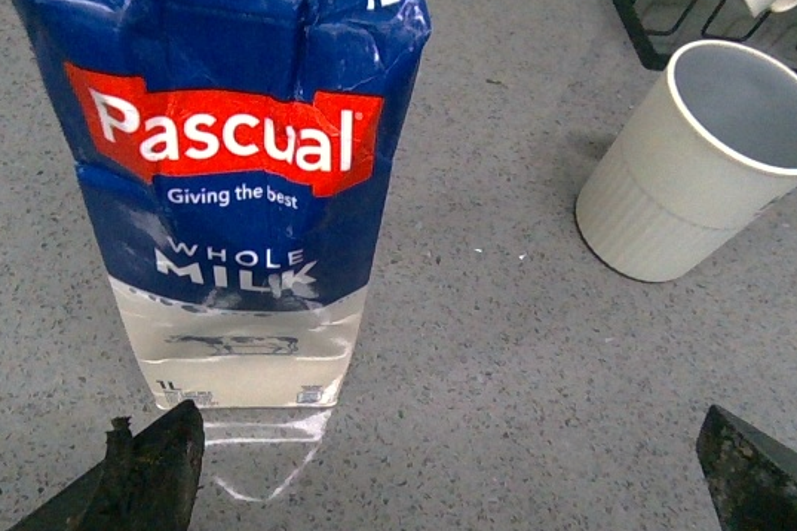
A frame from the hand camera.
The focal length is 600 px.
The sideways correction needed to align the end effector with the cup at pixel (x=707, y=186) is 130mm to the right.
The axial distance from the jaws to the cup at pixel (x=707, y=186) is 176mm.
